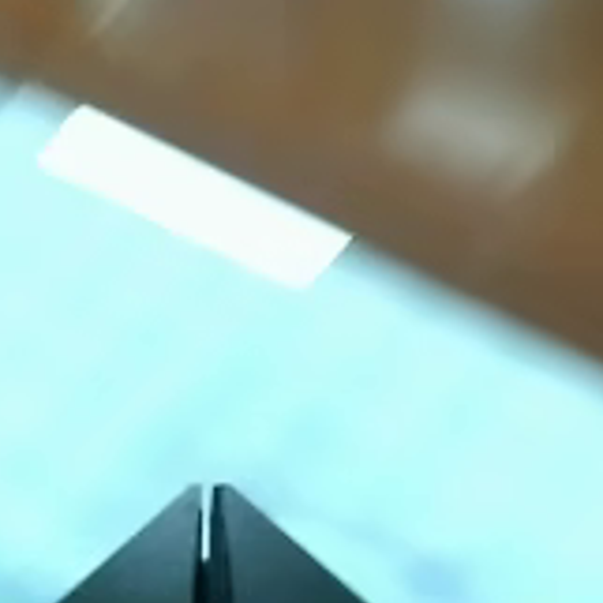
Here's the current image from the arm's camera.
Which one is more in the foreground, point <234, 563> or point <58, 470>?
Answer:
Point <234, 563>.
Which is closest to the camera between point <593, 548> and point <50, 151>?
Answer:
Point <593, 548>.
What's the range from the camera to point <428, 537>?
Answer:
58 cm.
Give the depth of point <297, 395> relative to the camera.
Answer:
65 cm.
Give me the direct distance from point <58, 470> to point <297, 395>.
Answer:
19 cm.
